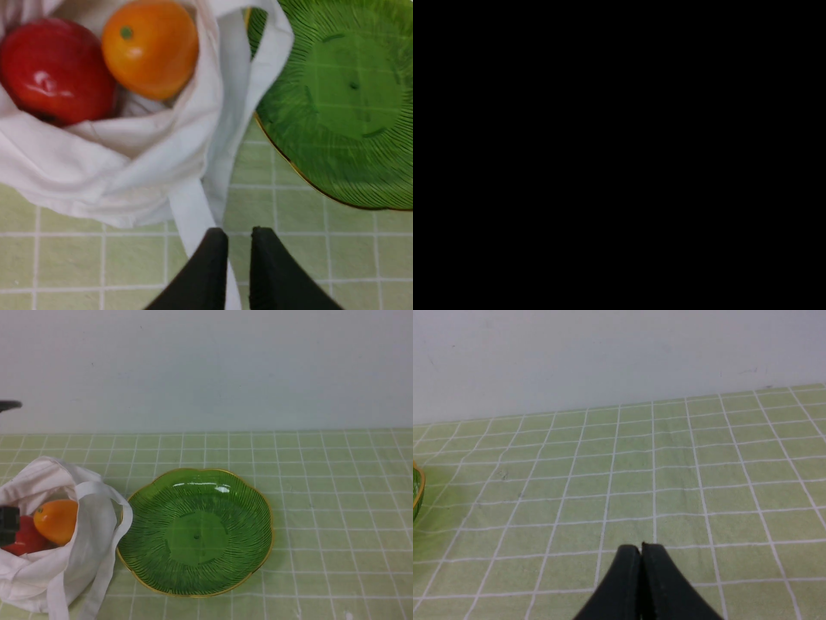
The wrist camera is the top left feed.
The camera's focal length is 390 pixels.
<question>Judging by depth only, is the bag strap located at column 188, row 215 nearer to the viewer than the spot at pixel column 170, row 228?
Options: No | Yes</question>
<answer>Yes</answer>
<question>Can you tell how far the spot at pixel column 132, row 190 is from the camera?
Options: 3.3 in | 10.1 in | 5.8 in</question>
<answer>10.1 in</answer>
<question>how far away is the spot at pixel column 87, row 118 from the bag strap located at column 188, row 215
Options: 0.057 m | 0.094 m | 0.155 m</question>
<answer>0.094 m</answer>
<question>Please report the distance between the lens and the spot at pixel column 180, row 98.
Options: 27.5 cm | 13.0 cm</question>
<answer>27.5 cm</answer>
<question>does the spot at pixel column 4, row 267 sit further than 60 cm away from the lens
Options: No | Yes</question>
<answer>No</answer>
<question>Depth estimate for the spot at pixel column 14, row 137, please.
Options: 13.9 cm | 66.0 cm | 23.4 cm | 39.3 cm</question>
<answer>23.4 cm</answer>
